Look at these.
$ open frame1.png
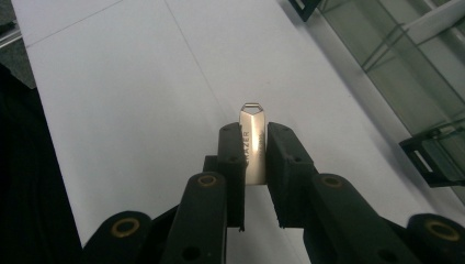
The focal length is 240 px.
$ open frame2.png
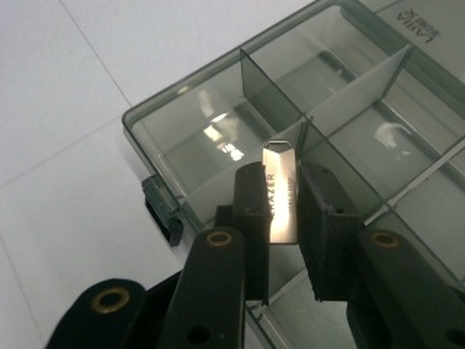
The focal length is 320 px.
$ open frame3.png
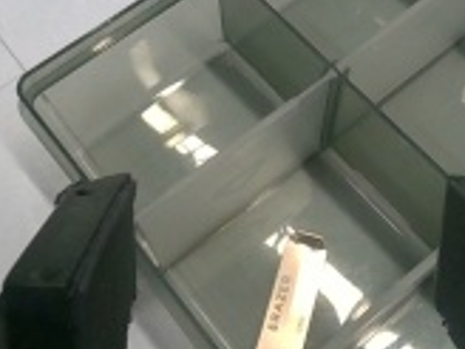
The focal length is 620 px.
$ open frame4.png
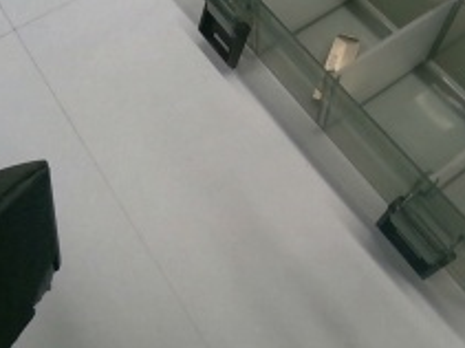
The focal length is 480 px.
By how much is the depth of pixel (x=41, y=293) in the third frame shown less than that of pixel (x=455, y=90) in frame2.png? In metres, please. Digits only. 0.065
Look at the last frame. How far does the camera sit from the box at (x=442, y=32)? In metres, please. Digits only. 0.192
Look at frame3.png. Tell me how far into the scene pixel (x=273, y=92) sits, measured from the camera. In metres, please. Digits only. 0.194
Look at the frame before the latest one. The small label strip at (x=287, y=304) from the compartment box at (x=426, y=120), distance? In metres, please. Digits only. 0.072
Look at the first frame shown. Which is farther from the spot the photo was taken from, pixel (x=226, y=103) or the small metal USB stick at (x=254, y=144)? pixel (x=226, y=103)
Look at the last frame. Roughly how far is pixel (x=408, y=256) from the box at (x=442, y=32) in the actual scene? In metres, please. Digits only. 0.093
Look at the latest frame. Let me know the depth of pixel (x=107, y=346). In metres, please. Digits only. 0.178
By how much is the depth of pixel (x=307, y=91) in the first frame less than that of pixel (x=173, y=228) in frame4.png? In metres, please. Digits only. 0.046
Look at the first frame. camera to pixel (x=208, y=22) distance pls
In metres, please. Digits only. 0.165
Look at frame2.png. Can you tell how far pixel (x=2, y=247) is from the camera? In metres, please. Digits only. 0.167
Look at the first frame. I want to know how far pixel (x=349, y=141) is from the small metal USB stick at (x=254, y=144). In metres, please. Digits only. 0.075
